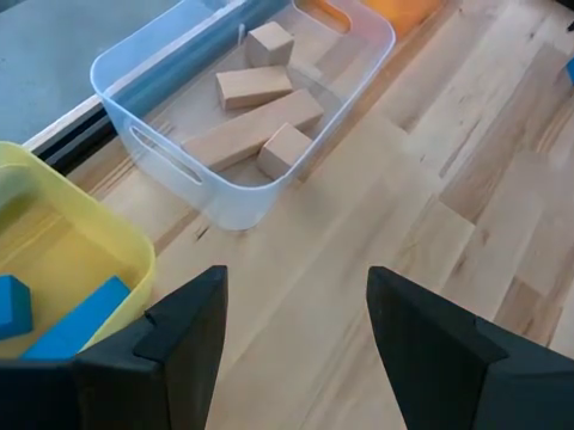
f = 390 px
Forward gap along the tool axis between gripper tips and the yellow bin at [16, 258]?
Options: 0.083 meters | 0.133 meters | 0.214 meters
0.133 meters
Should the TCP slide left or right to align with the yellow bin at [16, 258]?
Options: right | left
left
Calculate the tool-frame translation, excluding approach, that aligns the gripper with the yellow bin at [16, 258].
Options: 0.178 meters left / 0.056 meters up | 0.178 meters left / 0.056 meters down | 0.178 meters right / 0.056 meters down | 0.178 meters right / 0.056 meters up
0.178 meters left / 0.056 meters down
